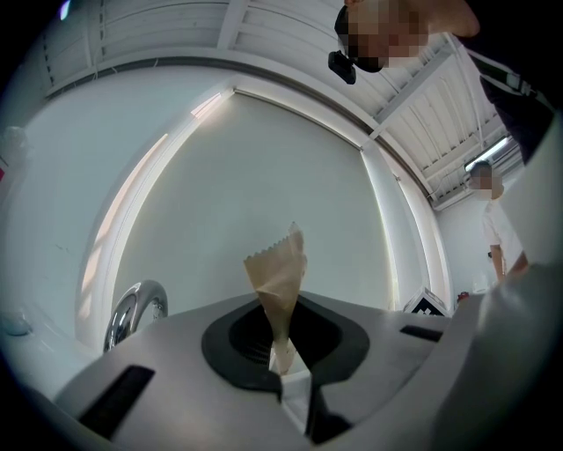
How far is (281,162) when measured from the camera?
0.730 metres

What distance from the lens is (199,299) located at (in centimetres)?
32.9

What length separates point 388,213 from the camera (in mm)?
1081

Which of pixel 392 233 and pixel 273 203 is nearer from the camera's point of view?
pixel 273 203

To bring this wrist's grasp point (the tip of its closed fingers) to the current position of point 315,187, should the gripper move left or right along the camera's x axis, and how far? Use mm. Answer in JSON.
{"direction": "right", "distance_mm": 188}

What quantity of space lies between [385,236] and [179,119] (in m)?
1.571

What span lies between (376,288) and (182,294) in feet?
3.235

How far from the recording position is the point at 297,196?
673mm

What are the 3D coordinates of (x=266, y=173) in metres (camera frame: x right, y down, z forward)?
(-0.080, -0.259, 0.642)

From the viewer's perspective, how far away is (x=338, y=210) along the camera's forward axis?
78.8cm

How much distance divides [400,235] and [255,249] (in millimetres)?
1218

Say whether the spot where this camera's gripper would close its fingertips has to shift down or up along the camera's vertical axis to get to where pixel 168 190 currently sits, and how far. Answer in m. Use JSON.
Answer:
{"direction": "up", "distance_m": 0.182}

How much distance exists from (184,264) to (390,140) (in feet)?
8.260

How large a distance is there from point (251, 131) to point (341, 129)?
1179mm

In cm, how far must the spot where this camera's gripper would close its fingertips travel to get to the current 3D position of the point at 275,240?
41.4

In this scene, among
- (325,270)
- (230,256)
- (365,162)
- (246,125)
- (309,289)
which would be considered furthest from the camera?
(365,162)

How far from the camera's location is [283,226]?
0.565 meters

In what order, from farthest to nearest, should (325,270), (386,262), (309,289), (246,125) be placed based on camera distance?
(386,262) → (246,125) → (325,270) → (309,289)

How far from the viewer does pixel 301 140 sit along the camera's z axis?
3.084 ft

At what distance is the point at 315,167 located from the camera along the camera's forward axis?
2.823 ft

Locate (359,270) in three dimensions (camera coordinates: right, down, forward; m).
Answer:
(0.437, 0.261, 0.678)

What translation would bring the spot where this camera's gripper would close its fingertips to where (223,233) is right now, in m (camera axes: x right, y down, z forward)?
(-0.215, -0.023, 0.332)

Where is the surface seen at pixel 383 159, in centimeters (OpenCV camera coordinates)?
(124.4, -80.6, 130.7)

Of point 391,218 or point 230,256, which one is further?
point 391,218

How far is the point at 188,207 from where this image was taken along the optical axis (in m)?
0.415

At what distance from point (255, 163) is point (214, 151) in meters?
0.213

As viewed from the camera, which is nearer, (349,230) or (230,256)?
(230,256)
